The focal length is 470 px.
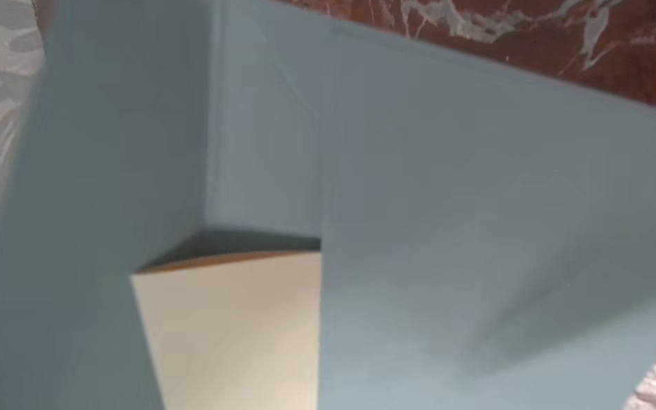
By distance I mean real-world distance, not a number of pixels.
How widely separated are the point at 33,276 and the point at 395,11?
0.126 m

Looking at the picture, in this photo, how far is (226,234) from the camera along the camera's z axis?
8.7 cm

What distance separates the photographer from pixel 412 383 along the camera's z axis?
114 mm

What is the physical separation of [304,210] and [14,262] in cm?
4.0

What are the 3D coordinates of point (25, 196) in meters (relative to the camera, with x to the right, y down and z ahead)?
(-0.038, -0.001, 0.073)

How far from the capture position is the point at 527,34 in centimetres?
12.1

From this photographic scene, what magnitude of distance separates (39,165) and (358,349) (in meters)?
0.066

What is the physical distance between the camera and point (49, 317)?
0.083 m

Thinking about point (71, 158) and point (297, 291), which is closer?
point (71, 158)

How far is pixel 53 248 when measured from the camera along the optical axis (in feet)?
0.256

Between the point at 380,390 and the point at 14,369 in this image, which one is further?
the point at 380,390

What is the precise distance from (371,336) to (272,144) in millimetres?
48

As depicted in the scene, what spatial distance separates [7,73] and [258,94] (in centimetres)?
66.3

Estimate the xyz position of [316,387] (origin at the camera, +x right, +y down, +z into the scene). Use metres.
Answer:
(-0.002, 0.040, 0.112)

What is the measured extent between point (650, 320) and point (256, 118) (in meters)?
0.102

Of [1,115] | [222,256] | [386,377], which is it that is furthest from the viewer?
[1,115]

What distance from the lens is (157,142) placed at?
76 millimetres

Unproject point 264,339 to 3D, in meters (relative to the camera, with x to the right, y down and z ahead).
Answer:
(-0.012, 0.026, 0.101)

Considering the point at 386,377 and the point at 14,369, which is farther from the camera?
the point at 386,377

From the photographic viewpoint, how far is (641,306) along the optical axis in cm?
10.0

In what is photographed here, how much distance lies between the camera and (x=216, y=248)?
0.290ft

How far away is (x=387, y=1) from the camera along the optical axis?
6.39 inches

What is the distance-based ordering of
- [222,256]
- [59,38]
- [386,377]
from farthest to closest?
[386,377] → [222,256] → [59,38]
